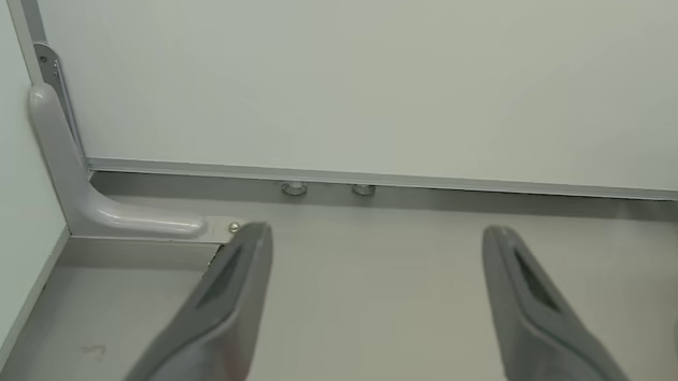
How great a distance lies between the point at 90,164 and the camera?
2.356 feet

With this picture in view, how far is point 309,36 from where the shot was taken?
622 mm

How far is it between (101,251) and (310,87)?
34.8 centimetres

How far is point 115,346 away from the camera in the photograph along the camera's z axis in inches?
23.15

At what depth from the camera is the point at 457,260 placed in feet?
2.431

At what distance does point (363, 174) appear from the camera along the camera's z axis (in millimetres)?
750

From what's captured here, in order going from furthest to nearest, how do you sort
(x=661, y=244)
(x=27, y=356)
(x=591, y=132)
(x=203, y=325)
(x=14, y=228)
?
(x=661, y=244) > (x=591, y=132) > (x=27, y=356) > (x=14, y=228) > (x=203, y=325)

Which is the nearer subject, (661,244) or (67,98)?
(67,98)

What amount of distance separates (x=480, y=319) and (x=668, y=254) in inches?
14.58

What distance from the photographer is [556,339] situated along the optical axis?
73 millimetres

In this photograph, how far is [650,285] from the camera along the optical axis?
732mm

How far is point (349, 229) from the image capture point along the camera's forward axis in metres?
0.774

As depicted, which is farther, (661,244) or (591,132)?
(661,244)

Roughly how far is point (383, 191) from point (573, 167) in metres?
0.291

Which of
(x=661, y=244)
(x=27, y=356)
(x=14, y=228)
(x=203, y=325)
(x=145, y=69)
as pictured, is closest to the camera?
(x=203, y=325)

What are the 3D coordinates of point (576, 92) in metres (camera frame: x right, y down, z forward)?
(0.316, -0.132, 0.682)

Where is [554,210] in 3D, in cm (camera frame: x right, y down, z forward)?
(36.2, 3.2, 85.4)

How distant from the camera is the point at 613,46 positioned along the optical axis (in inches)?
25.36

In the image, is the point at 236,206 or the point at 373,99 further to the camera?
the point at 236,206

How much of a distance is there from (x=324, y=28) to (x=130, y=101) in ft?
0.849

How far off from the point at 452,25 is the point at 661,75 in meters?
0.299

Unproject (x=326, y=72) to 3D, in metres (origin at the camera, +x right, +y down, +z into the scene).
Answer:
(-0.013, -0.146, 0.651)

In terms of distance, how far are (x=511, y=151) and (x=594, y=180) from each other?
0.152 meters
